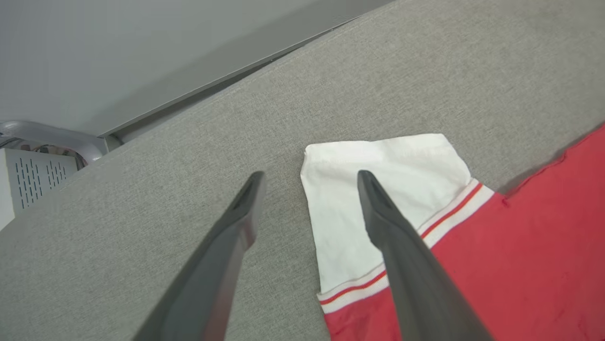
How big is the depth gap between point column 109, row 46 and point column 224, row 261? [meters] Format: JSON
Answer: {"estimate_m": 0.253}
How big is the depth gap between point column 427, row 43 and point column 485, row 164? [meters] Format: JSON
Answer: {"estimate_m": 0.031}
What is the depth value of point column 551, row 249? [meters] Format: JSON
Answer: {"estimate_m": 0.185}
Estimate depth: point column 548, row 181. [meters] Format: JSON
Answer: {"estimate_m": 0.193}
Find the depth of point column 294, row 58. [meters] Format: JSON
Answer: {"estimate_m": 0.233}
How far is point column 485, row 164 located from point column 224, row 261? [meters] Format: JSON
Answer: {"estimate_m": 0.227}
